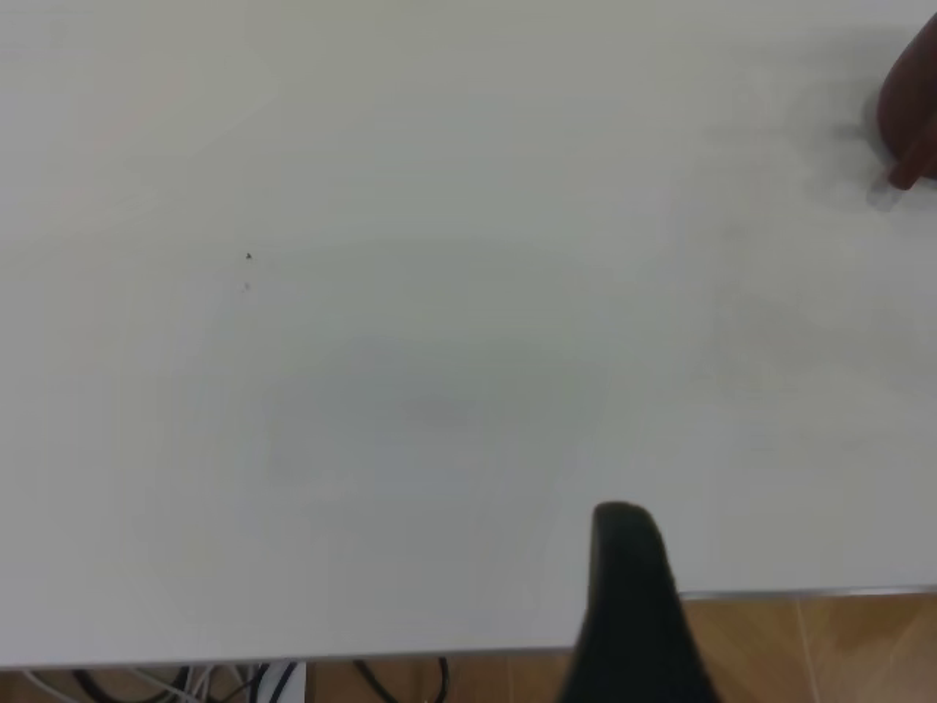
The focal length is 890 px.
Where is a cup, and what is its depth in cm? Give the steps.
Pixel: (914, 103)
Opposite edges: (906, 49), (906, 189)
Span in the image = 189 − 49 = 140 px
Actual span ≈ 8.1 cm
Distance = focal length × actual span ÷ span in the image = 890 × 8.1 ÷ 140 = 51.5 cm
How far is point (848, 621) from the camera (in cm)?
136.4
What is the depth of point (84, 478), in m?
0.49
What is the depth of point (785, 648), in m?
1.35
